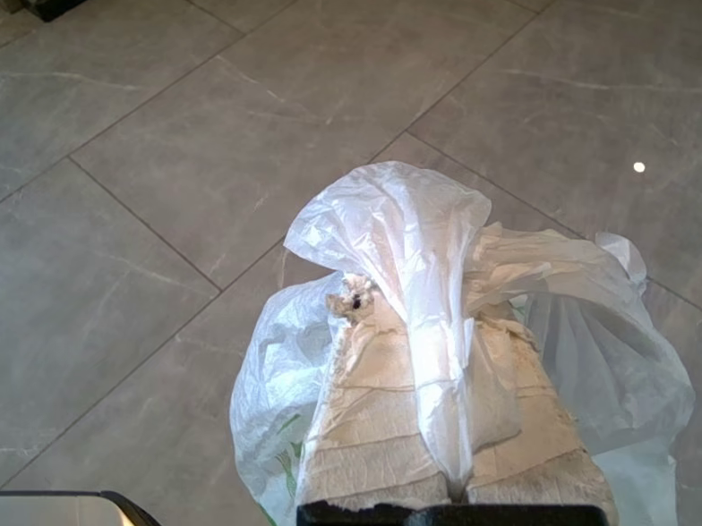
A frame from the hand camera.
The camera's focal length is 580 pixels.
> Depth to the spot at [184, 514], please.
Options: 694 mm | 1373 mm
694 mm
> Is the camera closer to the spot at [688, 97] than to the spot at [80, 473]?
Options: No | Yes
No
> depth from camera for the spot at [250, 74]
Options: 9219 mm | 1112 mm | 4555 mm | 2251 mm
1112 mm
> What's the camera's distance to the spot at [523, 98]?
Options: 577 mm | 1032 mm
1032 mm
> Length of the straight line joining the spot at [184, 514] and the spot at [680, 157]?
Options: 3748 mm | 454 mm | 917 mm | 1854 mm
917 mm
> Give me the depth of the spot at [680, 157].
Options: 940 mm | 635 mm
940 mm
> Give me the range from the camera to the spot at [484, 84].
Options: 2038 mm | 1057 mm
1057 mm
